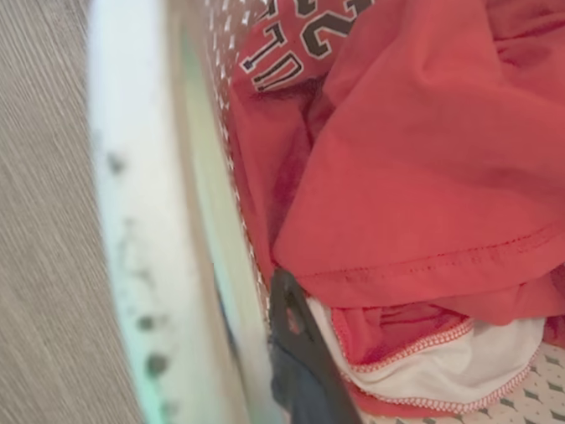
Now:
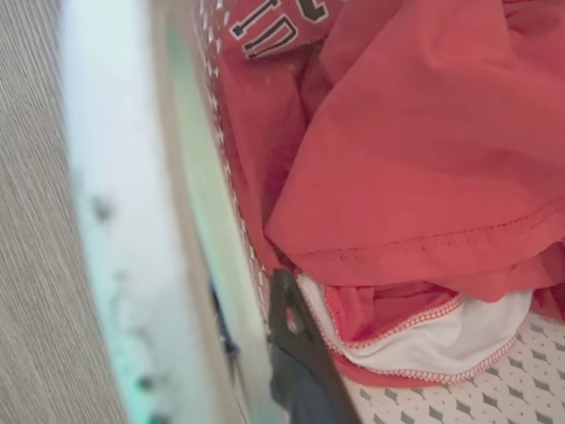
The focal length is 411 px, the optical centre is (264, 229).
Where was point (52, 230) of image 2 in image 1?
[48, 212]
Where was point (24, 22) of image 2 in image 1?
[6, 19]
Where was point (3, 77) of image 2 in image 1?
out of view
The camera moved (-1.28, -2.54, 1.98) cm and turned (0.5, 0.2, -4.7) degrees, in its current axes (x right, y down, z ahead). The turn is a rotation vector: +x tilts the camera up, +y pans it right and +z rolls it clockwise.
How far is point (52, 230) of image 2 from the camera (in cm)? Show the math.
In image 1: (48, 212)
Lens distortion: small
Without the rotation = (48, 212) rotated by (-0.5, -0.2, 4.7) degrees = (48, 198)
Disparity in y = 198 - 230 = -32 px
Pixels from centre = 198 - 229 = -31 px
Depth = (focal length * move down - pixels from centre * move ahead) / disparity = (411 * (-2.54) - (-31) * 1.98) / (-32) = (-1043.94 - (-61.38)) / (-32) = -982.56 / (-32) = 30.7 cm
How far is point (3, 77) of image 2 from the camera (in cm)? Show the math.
In image 1: out of view, so can't triangulate
Depth ~ 28.7 cm
